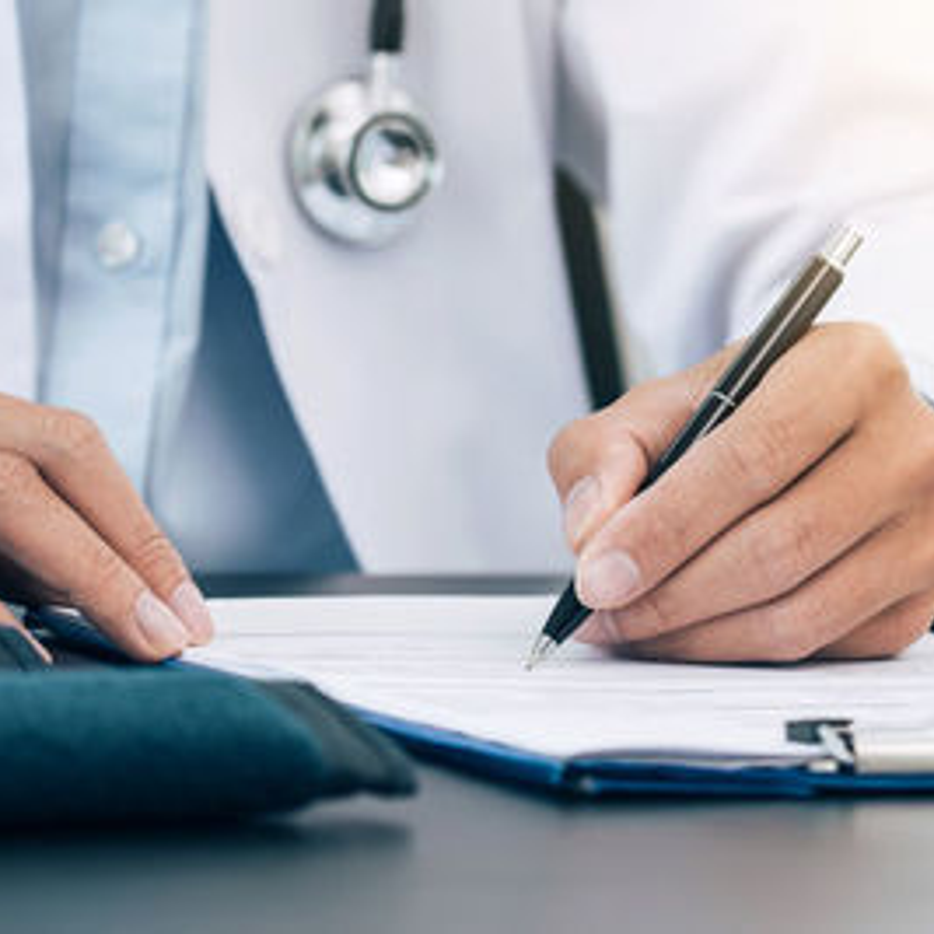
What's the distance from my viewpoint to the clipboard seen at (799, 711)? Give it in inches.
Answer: The clipboard seen at (799, 711) sits about 32.2 inches away.
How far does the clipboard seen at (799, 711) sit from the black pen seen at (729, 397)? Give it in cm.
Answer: Around 14.9 centimeters, point to point.
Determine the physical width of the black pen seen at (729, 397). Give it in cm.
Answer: 0.9 centimeters, roughly.
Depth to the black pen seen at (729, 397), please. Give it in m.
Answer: About 0.950 meters.
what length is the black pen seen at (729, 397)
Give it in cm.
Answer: It measures roughly 13.2 centimeters.
